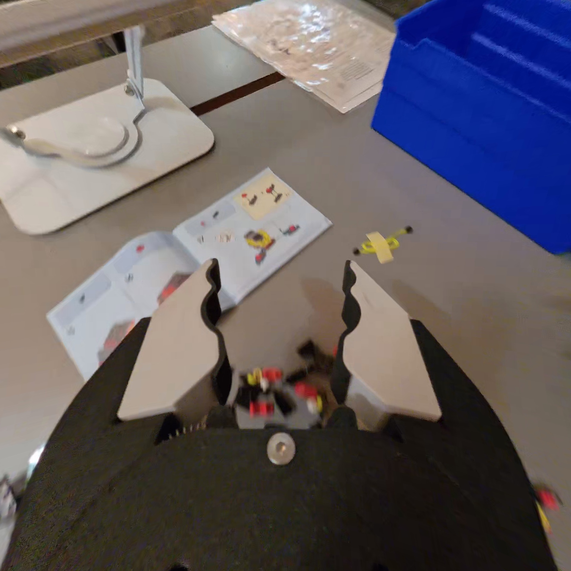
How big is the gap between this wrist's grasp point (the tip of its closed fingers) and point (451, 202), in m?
0.252

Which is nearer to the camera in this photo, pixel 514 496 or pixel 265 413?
pixel 514 496

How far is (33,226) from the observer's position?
0.774 ft

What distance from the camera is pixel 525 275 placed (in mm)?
254

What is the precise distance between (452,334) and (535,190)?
167 mm

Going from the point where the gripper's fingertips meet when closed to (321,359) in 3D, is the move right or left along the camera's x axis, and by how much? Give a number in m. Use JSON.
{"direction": "right", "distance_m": 0.031}

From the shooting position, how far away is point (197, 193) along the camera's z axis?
268 millimetres

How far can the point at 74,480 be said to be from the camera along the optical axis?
4.9cm

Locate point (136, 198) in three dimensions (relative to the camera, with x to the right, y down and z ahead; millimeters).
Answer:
(-162, -95, 261)

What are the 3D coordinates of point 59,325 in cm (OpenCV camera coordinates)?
(-19.4, 3.5, 20.5)

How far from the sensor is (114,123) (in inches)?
11.10

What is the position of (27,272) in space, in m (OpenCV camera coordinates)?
(-0.239, -0.012, 0.222)

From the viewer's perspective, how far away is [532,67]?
1.002 feet

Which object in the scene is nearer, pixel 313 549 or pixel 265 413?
pixel 313 549

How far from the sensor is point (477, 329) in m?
0.228

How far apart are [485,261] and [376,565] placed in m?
0.306

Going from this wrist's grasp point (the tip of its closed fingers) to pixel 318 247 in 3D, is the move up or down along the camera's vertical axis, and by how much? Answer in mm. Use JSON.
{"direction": "up", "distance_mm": 26}

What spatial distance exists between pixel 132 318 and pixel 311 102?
0.358 metres

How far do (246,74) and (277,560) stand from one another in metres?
0.476

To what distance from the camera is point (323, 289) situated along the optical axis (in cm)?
23.5

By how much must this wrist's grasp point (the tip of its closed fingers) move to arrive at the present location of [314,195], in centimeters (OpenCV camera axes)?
(3.3, -8.9, 12.4)

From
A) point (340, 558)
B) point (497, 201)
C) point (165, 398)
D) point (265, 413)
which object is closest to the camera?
point (340, 558)

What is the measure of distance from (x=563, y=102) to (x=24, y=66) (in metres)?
2.250

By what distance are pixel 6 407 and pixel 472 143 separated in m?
0.479

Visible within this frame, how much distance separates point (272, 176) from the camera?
11.10 inches

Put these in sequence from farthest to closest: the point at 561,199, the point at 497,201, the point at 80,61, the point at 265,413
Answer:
the point at 80,61 → the point at 497,201 → the point at 561,199 → the point at 265,413
